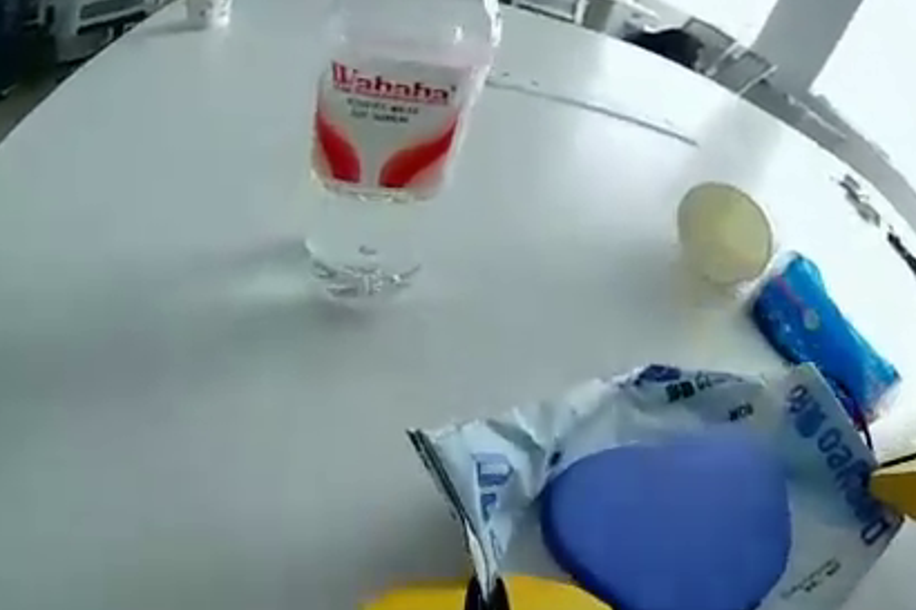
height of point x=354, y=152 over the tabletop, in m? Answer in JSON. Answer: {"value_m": 0.077}
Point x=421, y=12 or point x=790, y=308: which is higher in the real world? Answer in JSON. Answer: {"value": "point x=421, y=12"}
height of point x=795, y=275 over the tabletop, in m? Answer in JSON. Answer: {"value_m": 0.033}
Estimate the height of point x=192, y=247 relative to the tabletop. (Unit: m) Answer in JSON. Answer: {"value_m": 0.000}
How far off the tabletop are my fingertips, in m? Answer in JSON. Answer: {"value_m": 0.026}
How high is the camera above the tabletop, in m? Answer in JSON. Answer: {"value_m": 0.153}
